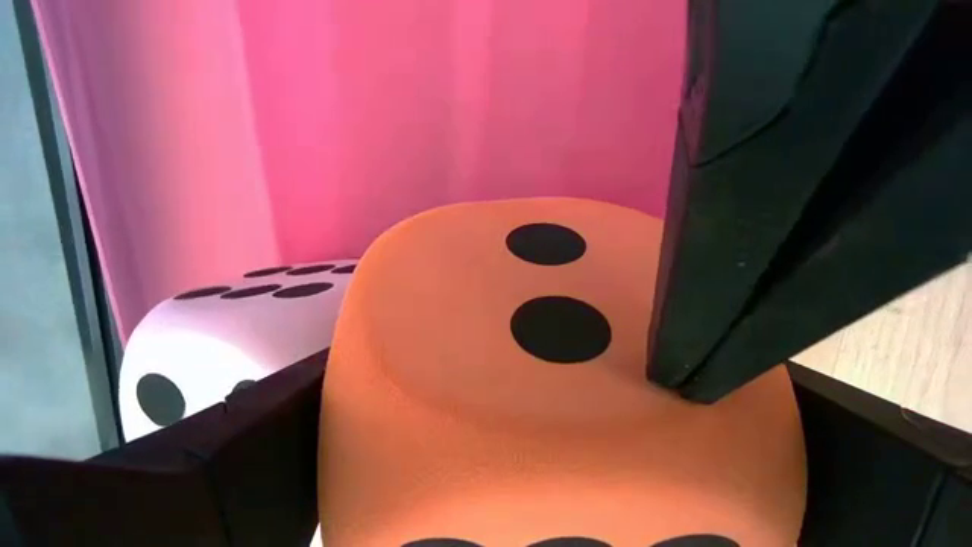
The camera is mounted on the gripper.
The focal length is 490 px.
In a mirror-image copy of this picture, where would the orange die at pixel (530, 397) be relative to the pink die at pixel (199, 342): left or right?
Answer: left
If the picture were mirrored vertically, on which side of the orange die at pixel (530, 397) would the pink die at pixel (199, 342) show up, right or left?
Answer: left
